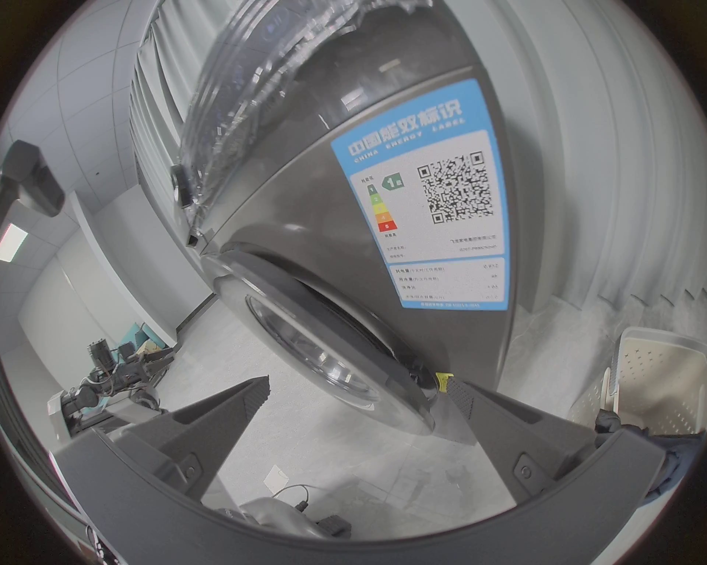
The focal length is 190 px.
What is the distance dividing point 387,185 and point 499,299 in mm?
80

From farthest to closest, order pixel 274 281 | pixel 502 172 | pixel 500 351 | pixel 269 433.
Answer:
1. pixel 269 433
2. pixel 274 281
3. pixel 500 351
4. pixel 502 172

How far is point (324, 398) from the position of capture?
2.438 feet

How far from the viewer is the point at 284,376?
95.1 centimetres

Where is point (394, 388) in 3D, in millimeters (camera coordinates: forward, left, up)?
(134, -31, -81)

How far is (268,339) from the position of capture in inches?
17.29

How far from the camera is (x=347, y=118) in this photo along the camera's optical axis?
65mm

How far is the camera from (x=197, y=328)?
2352 millimetres

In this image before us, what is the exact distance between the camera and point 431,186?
0.07 meters

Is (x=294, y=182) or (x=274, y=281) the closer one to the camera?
(x=294, y=182)

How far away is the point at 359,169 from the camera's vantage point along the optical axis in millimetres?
79

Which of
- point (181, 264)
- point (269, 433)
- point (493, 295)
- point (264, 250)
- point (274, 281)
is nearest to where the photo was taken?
point (493, 295)

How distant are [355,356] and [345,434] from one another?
2.203 ft

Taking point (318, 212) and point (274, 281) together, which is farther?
point (274, 281)

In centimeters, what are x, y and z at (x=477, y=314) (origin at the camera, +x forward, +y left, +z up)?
(9.9, -7.1, -1.9)

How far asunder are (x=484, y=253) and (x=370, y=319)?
10.1cm

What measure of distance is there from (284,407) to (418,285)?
0.96 metres

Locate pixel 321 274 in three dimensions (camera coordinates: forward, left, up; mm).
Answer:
(150, 26, 7)

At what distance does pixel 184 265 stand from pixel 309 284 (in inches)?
138.31

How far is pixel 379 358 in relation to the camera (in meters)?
0.14

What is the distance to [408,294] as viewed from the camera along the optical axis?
117 millimetres

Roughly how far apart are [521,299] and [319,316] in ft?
0.42
